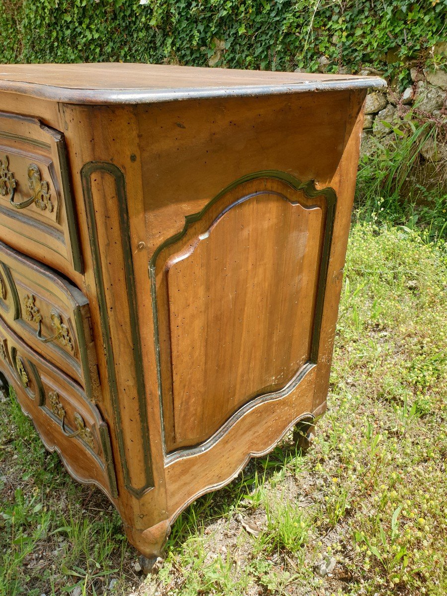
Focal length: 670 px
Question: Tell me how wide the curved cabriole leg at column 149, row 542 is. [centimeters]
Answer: 8.2 cm

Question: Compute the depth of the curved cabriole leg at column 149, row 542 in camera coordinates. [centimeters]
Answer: 135.6 cm

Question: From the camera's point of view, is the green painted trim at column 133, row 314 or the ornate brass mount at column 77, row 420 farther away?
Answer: the ornate brass mount

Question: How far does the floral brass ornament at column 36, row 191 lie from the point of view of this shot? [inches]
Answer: 46.8 in

